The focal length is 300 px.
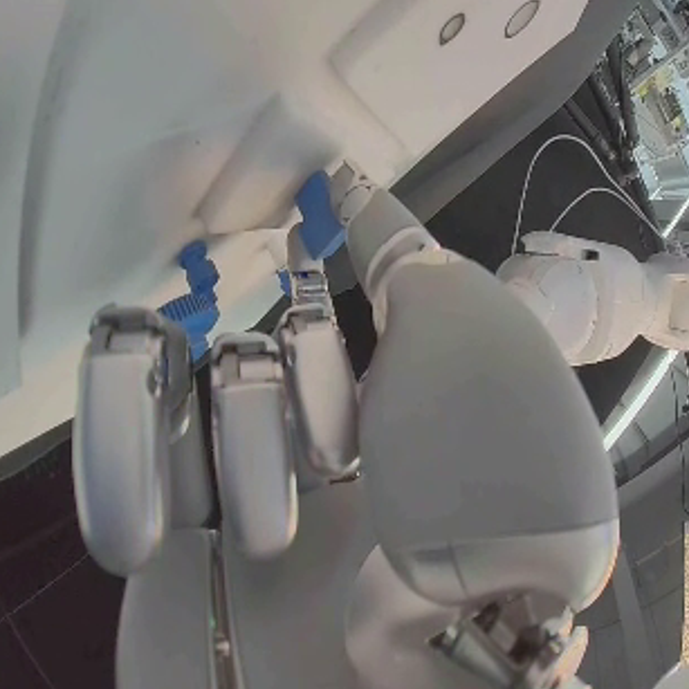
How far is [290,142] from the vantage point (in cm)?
9.7

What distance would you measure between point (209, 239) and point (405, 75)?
0.332ft

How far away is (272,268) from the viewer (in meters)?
0.225

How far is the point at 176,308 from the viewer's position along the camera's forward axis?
0.150 meters

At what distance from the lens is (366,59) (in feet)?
0.256

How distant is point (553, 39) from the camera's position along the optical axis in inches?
5.04

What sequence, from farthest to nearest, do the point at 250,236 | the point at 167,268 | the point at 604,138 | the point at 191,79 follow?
the point at 604,138 → the point at 250,236 → the point at 167,268 → the point at 191,79

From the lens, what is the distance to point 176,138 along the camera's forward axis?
6.8cm

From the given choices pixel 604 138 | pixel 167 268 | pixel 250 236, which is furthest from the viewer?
pixel 604 138

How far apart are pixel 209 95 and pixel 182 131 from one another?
11 mm

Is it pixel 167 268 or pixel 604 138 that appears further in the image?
pixel 604 138

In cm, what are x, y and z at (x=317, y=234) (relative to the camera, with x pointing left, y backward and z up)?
(1.2, -12.5, 3.7)

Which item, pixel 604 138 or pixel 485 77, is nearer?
pixel 485 77

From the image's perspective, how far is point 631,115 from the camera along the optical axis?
1.182 ft

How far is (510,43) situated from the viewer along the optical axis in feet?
0.358

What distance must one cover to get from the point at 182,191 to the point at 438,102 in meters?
0.131

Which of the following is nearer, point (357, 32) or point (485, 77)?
point (357, 32)

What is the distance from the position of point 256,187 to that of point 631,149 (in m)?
0.750

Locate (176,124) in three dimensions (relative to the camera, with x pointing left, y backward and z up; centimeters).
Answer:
(4.5, -6.4, 4.4)

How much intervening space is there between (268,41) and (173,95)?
26mm

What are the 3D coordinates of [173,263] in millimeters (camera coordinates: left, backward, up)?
(77, -122, 27)

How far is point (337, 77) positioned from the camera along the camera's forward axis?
0.088 m

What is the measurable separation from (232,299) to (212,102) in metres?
0.164
